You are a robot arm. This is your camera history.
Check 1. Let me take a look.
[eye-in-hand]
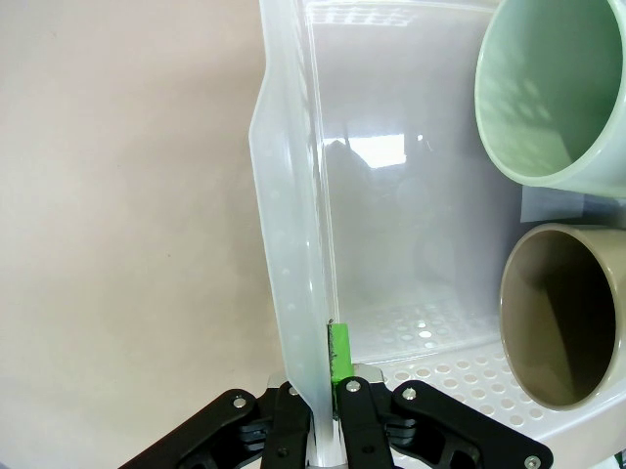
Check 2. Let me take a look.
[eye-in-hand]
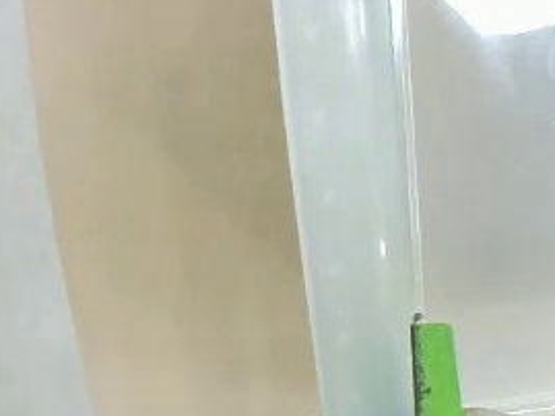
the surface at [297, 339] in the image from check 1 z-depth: 9.2 cm
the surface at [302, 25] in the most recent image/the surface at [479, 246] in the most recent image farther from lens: the surface at [479, 246] in the most recent image
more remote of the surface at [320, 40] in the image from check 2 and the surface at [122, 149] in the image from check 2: the surface at [122, 149] in the image from check 2
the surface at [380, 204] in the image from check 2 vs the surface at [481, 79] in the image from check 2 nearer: the surface at [380, 204] in the image from check 2
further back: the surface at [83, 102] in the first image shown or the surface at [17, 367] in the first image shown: the surface at [17, 367] in the first image shown
